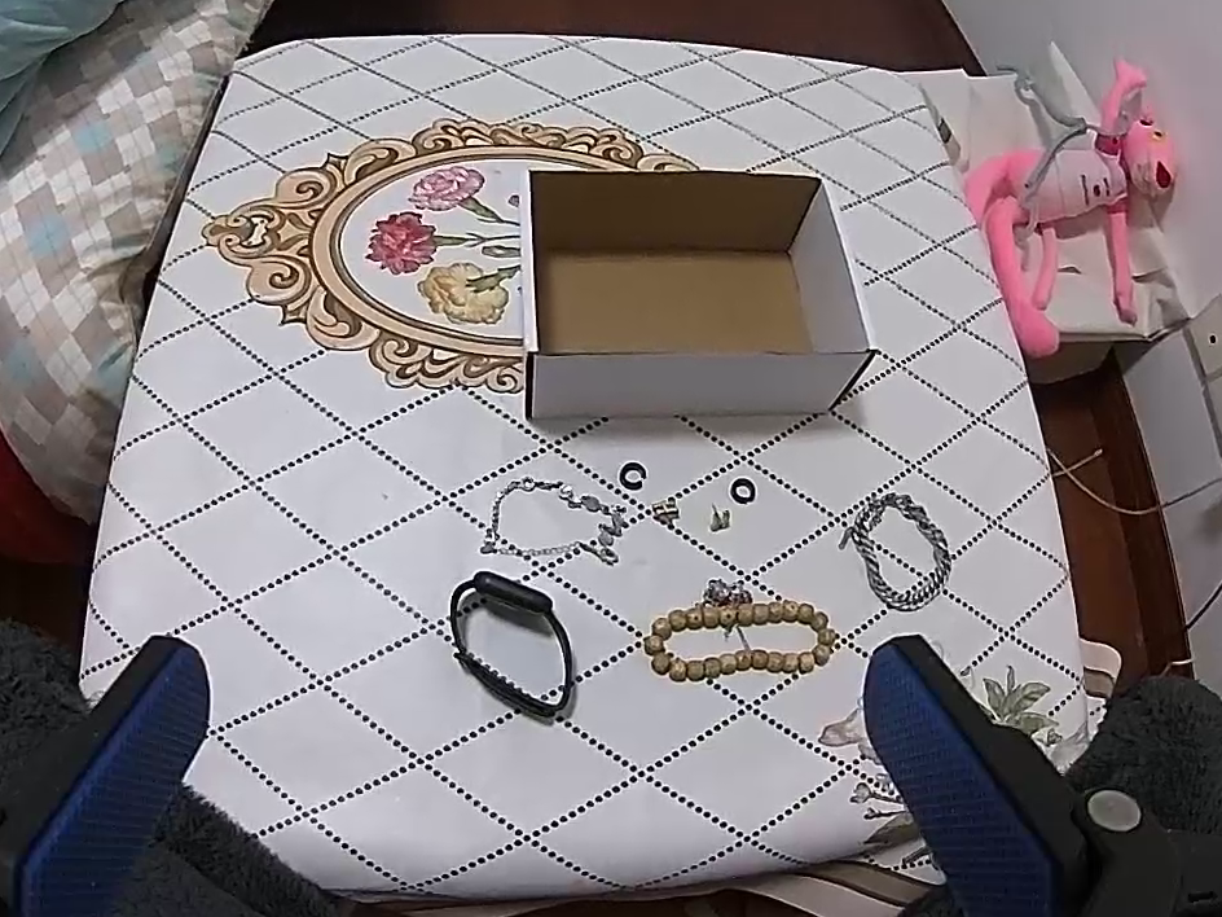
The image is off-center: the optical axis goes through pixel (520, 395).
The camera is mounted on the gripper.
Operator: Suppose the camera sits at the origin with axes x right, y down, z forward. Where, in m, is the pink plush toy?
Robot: (0.605, -0.274, 0.848)
